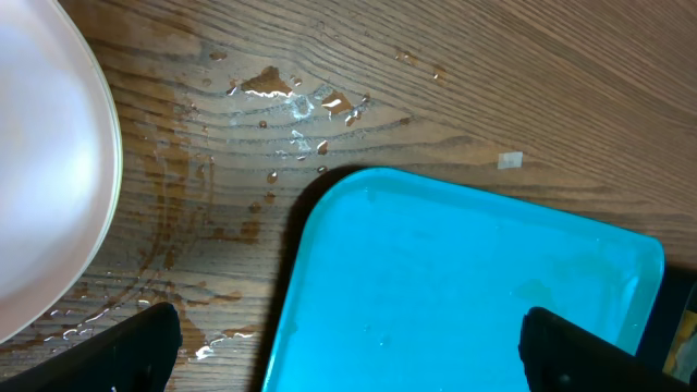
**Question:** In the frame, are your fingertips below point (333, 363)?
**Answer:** no

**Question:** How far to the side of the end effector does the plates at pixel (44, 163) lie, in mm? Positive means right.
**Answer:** -133

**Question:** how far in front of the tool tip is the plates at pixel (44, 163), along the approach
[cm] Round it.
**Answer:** 7

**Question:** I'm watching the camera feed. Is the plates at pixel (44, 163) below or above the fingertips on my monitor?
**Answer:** above

